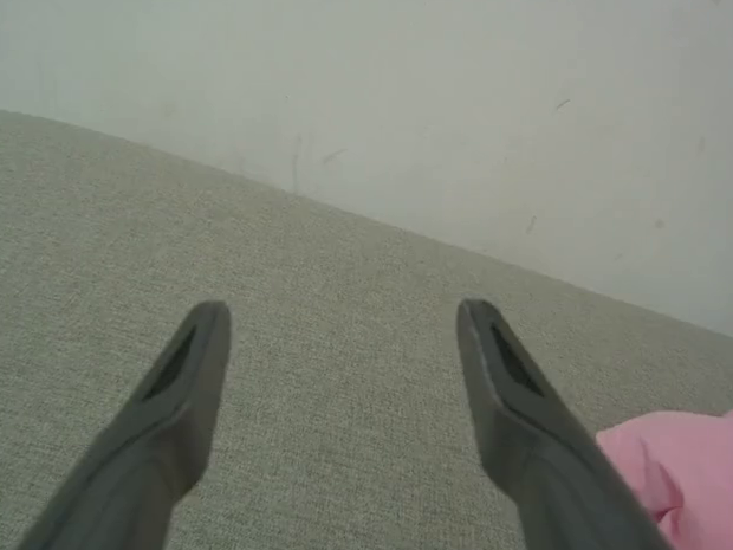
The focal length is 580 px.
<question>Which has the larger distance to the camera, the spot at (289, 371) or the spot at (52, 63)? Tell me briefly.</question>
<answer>That would be the spot at (52, 63).</answer>
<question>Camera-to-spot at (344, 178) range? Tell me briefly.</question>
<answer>Estimated at 61.6 cm.</answer>
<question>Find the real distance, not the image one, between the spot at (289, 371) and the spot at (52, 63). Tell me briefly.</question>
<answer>Just about 49.5 cm.</answer>
